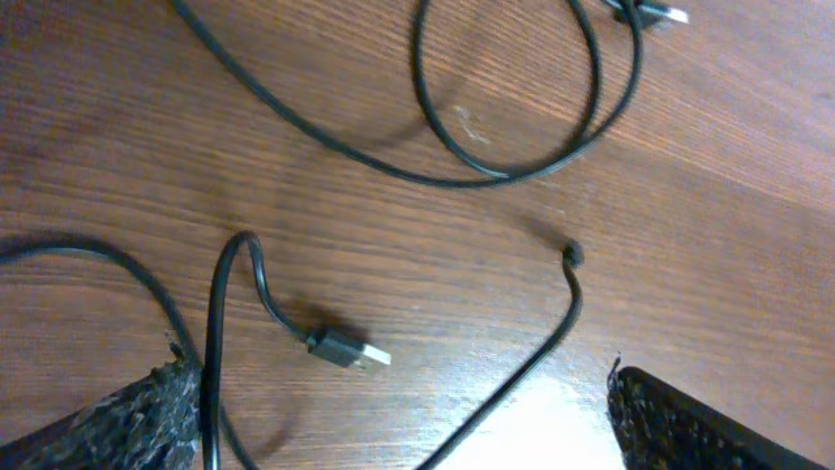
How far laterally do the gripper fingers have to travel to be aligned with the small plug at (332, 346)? 3cm left.
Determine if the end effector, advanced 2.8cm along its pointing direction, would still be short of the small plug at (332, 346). Yep.
